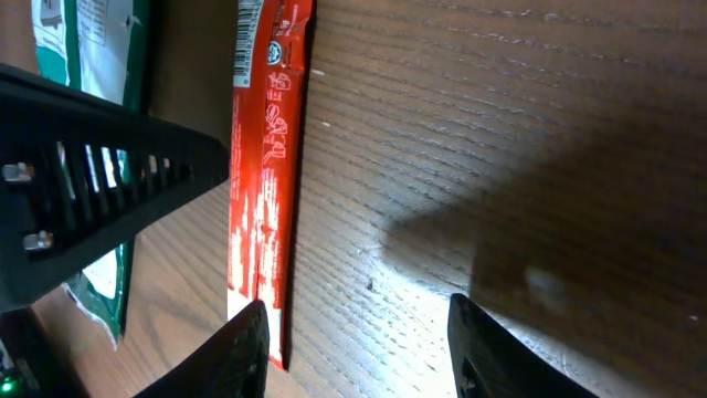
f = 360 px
the red packet at <265, 166> lateral side vs the fingertips ... Left.
fingertips to the green packet at <99, 44> ... 0.185 m.
the red packet at <265, 166> vertical alignment error from the gripper axis, hand camera ... 0.027 m up.
fingertips to the red packet at <265, 166> along approach axis ... 0.051 m.
